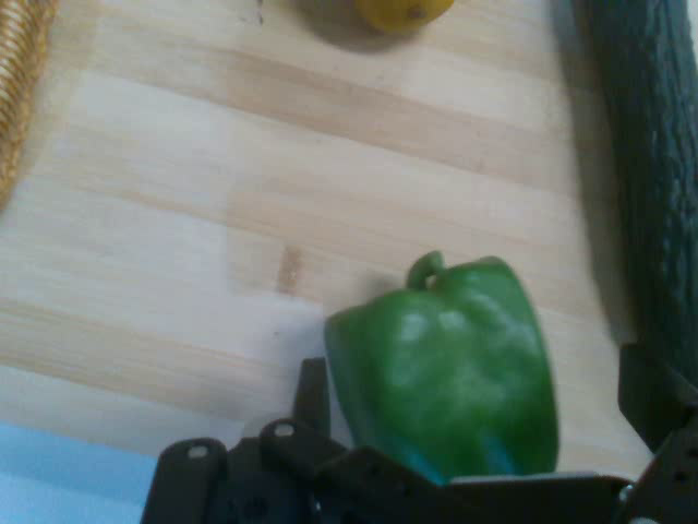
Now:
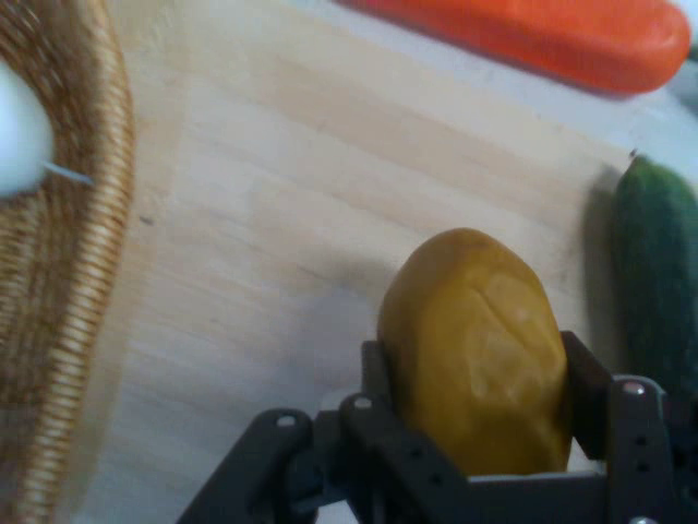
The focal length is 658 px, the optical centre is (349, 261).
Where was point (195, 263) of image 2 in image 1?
out of view
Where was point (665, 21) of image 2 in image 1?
out of view
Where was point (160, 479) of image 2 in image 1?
[156, 37]
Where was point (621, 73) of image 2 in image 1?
out of view
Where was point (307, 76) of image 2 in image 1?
out of view
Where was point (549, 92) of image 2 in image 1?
out of view
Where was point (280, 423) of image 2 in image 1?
on the gripper
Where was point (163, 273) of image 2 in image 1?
out of view
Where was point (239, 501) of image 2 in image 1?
on the gripper
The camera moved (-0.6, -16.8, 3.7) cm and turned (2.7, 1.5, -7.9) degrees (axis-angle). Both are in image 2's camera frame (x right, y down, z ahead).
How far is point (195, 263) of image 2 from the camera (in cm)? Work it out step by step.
Match in image 1: out of view, so can't triangulate
Estimated depth ≈ 25.5 cm
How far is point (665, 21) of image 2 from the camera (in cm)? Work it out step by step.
Match in image 1: out of view, so can't triangulate
Estimated depth ≈ 28.4 cm
